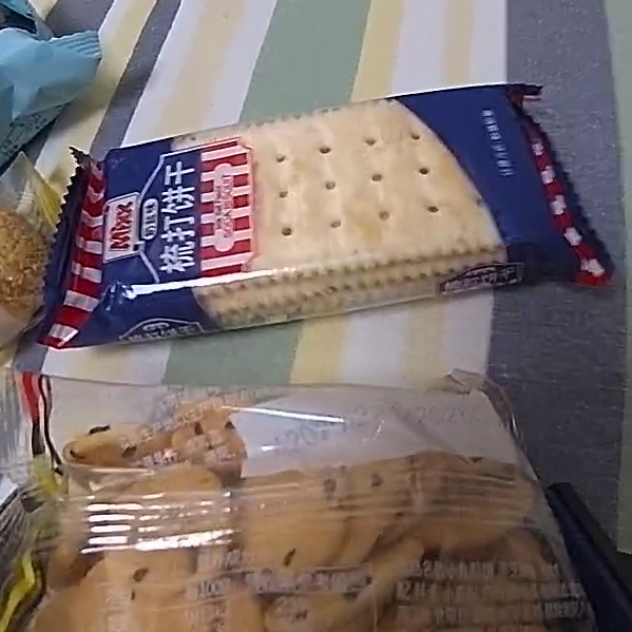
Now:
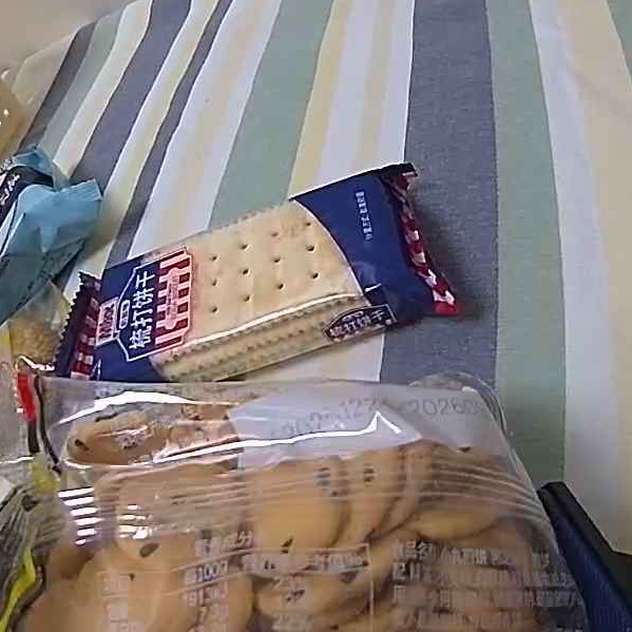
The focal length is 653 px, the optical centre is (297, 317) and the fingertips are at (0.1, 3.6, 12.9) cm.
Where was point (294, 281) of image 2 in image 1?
[405, 211]
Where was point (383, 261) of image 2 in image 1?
[524, 206]
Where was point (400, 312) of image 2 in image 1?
[529, 272]
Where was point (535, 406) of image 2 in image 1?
out of view
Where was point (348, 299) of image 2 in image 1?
[481, 248]
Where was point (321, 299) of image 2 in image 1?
[446, 242]
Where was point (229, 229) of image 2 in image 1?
[301, 123]
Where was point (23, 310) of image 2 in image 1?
out of view
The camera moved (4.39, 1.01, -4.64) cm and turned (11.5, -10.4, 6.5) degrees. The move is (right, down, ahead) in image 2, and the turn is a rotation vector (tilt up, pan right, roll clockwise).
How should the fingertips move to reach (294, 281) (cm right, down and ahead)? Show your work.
In image 1: (405, 211)
Lens distortion: small
With the camera's turn undone = (405, 211) rotated by (-11.5, 10.4, -6.5) degrees = (524, 322)
Parallax in x = 524 - 294 = 230 px
Pixels from centre = 524 - 297 = 227 px
Depth = (focal length * move right - pixels from centre * move ahead) / parallax = (653 * 4.39 - 227 * (-4.64)) / 230 = (2866.67 - (-1053.28)) / 230 = 3919.95 / 230 = 17.0 cm
Right of the camera = (x - centre x) * depth / focal length = (294 - 297) * 17.0 / 653 = -0.1 cm
Down from the camera = (y - centre y) * depth / focal length = (281 - 317) * 17.0 / 653 = -0.9 cm
From the fingertips = (right, down, depth) - fingertips = (-0.1, -0.9, 17.0) - (0.1, 3.6, 12.9) = (-0.2, -4.5, 4.1) cm
Between the fingers? no
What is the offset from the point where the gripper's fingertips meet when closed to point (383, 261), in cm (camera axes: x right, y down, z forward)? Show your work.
In image 1: (524, 206)
Lens distortion: large, but it has little effect on this depth
With the camera's turn undone = (524, 206) rotated by (-11.5, 10.4, -6.5) degrees = (654, 301)
Parallax in x = 654 - 383 = 271 px
Pixels from centre = 654 - 297 = 357 px
Depth = (focal length * move right - pixels from centre * move ahead) / parallax = (653 * 4.39 - 357 * (-4.64)) / 271 = (2866.67 - (-1656.48)) / 271 = 4523.15 / 271 = 16.7 cm
Right of the camera = (x - centre x) * depth / focal length = (383 - 297) * 16.7 / 653 = 2.2 cm
Down from the camera = (y - centre y) * depth / focal length = (261 - 317) * 16.7 / 653 = -1.4 cm
From the fingertips = (right, down, depth) - fingertips = (2.2, -1.4, 16.7) - (0.1, 3.6, 12.9) = (2.1, -5.0, 3.8) cm
Between the fingers? no
